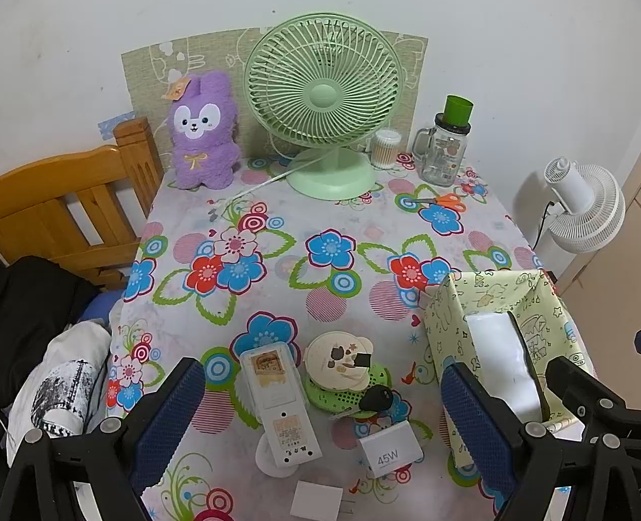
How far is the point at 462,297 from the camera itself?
349mm

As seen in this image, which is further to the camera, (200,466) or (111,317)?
(111,317)

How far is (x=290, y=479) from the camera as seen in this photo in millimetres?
266

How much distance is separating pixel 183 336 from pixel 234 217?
23.1 cm

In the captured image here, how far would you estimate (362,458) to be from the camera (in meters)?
0.283

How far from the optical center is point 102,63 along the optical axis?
1.323 feet

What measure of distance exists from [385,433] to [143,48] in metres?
0.722

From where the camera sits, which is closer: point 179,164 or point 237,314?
point 237,314

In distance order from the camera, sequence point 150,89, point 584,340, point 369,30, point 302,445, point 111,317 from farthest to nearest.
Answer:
1. point 584,340
2. point 111,317
3. point 150,89
4. point 369,30
5. point 302,445

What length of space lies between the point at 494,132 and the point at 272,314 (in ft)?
2.368

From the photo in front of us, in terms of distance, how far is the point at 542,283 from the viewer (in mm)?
328

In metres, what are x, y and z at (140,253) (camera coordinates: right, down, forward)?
(-0.306, -0.015, 0.464)

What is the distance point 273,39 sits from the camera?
1.047 ft

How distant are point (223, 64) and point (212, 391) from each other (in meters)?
0.555

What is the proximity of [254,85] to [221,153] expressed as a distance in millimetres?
182

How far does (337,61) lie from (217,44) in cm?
28.5

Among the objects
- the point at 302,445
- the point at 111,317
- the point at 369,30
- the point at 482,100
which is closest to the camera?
the point at 302,445

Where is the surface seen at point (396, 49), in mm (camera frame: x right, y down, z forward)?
(153, -429, 509)

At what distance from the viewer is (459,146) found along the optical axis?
21.07 inches

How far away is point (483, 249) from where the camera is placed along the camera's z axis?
495 mm

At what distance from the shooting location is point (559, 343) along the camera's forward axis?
11.29 inches

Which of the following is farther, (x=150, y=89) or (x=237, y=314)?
(x=150, y=89)

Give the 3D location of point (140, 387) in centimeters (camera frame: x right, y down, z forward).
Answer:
(-22.8, 15.7, 32.0)
